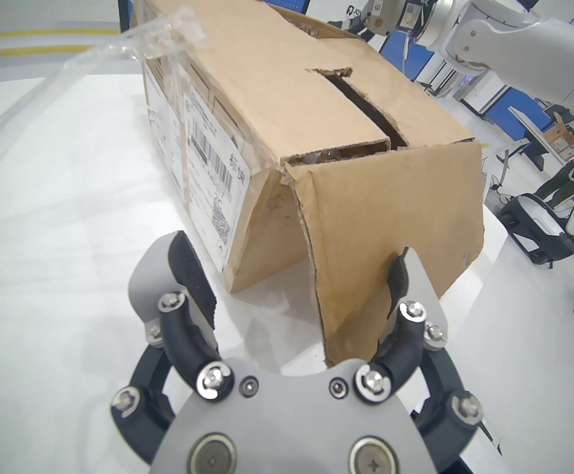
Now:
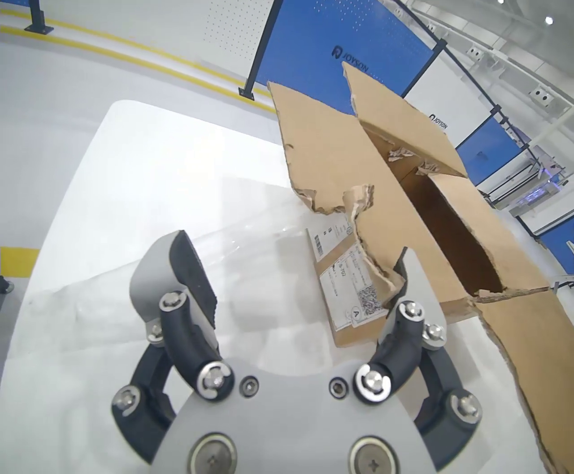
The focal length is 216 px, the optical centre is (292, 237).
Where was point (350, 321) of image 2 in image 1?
[222, 260]
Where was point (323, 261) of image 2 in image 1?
[185, 197]
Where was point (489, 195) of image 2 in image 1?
[430, 84]
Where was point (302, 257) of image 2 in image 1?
[167, 203]
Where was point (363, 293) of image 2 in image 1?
[214, 218]
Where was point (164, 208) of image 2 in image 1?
out of view
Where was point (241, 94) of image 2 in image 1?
hidden
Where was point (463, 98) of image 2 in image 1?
out of view
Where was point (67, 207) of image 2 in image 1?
out of view
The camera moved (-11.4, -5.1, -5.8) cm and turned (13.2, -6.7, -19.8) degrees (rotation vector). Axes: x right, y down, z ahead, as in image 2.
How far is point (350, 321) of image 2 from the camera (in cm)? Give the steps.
In image 1: (222, 260)
Lens distortion: small
Corrected for the turn = (222, 260) rotated by (-13.2, 6.7, 19.8) degrees = (234, 288)
Parallax in x = 234 − 350 = -116 px
Pixels from centre = 234 − 292 = -58 px
Depth = (focal length × move right − pixels from centre × move ahead) / parallax = (216 × (-11.4) − (-58) × (-5.8)) / (-116) = (-2462.4 − 336.4) / (-116) = -2798.8 / (-116) = 24.1 cm
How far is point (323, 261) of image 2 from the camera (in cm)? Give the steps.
In image 1: (185, 197)
Lens distortion: small
Corrected for the turn = (185, 197) rotated by (-13.2, 6.7, 19.8) degrees = (227, 220)
Parallax in x = 227 − 323 = -96 px
Pixels from centre = 227 − 292 = -65 px
Depth = (focal length × move right − pixels from centre × move ahead) / parallax = (216 × (-11.4) − (-65) × (-5.8)) / (-96) = (-2462.4 − 377) / (-96) = -2839.4 / (-96) = 29.6 cm
